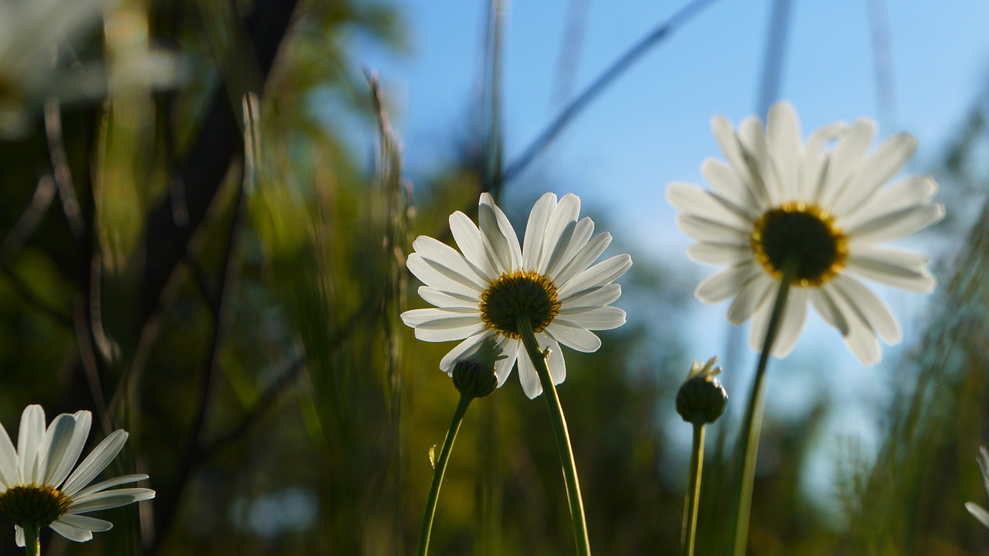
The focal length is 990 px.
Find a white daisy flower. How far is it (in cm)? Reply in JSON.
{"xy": [807, 226], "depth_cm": 18.2}
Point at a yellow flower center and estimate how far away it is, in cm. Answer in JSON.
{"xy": [800, 243], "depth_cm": 18.1}
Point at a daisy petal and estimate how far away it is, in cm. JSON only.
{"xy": [896, 223], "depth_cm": 17.1}
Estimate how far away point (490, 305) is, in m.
0.196
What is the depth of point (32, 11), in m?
0.157
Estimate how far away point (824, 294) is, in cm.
18.9
